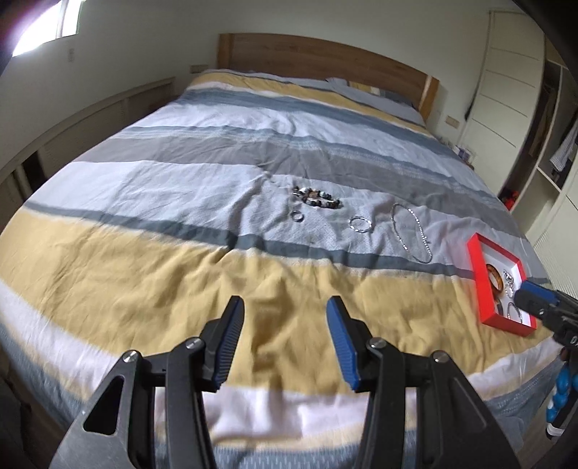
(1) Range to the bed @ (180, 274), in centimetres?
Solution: 24.4 centimeters
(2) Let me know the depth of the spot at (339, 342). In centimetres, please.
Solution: 9.3 centimeters
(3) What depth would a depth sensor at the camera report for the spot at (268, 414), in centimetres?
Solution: 15.8 centimeters
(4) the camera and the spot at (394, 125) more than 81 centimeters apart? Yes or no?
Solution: yes
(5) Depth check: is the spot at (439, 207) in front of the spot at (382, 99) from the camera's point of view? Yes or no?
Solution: yes
